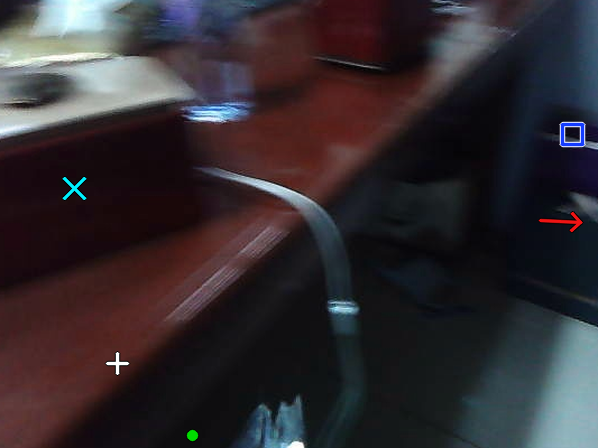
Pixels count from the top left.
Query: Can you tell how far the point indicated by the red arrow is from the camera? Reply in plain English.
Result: Depth: 1.171 metres.
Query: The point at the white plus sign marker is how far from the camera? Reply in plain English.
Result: Somewhere near 0.256 metres.
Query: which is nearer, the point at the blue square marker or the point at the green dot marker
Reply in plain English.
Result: Pretty sure it's the point at the green dot marker.
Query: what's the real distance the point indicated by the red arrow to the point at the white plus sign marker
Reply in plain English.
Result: Close to 1.182 metres.
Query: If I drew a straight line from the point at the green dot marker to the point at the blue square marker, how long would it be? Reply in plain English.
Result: My estimate is 1.235 metres.
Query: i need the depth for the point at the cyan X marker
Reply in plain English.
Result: It's 0.296 metres away.
